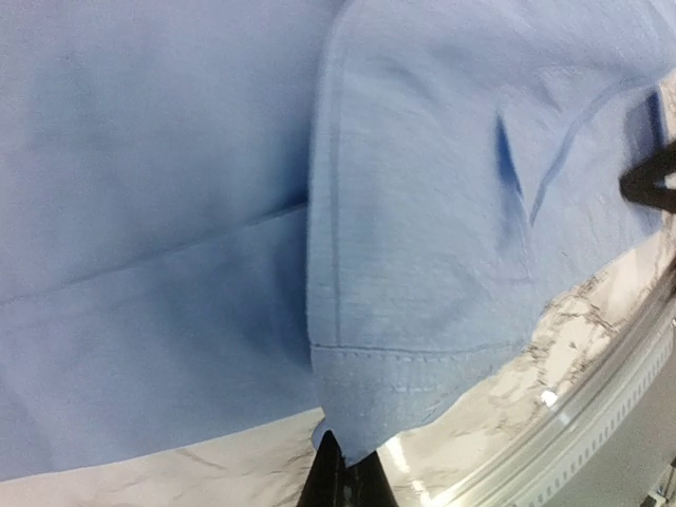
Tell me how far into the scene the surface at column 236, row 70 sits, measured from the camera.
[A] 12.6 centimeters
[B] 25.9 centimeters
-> [A] 12.6 centimeters
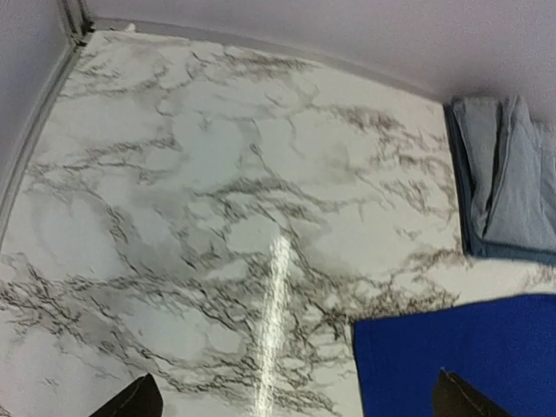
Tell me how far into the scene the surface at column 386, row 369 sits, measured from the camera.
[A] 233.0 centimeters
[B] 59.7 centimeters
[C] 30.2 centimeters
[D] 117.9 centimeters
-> [C] 30.2 centimeters
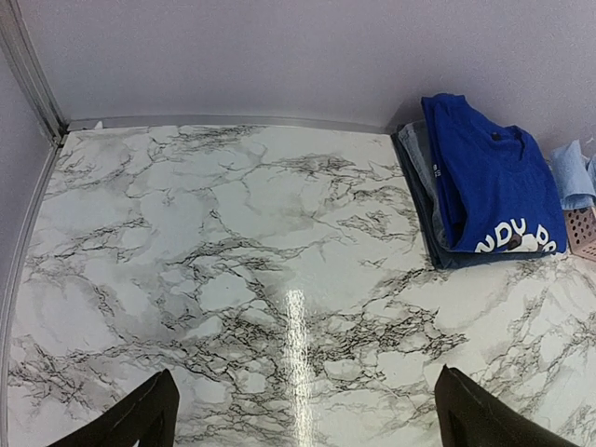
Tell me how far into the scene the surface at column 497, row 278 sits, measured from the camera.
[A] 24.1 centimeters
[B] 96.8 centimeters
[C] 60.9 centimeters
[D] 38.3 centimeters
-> [D] 38.3 centimeters
